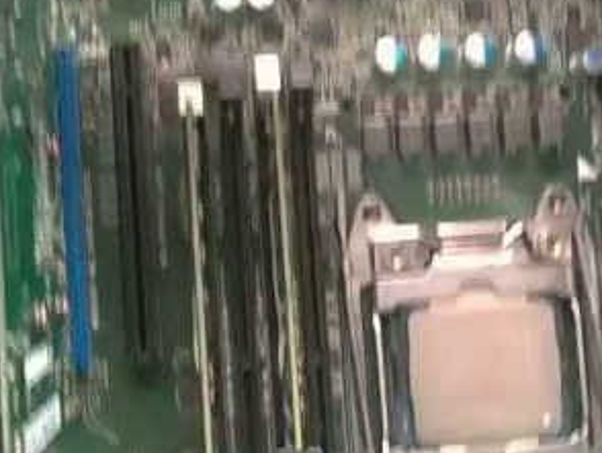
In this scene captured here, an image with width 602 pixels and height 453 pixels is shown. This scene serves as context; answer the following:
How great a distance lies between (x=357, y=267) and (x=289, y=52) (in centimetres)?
6.6

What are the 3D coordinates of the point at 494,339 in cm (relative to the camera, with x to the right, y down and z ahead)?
(5.5, 3.2, 23.6)

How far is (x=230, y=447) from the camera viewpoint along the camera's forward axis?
0.766ft

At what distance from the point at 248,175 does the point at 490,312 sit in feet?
0.261

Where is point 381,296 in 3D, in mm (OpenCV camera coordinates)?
(23, 20, 235)

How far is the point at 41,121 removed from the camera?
0.653 feet

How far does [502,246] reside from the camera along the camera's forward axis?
0.783ft

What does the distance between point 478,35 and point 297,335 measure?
0.330 ft

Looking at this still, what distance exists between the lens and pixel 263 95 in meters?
0.226

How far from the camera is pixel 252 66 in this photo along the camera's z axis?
0.225 metres

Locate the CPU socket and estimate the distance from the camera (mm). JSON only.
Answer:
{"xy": [482, 361], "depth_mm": 236}

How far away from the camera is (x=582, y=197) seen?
9.65 inches

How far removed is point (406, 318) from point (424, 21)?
8.8cm

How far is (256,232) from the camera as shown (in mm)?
234

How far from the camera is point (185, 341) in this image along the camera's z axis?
235 mm
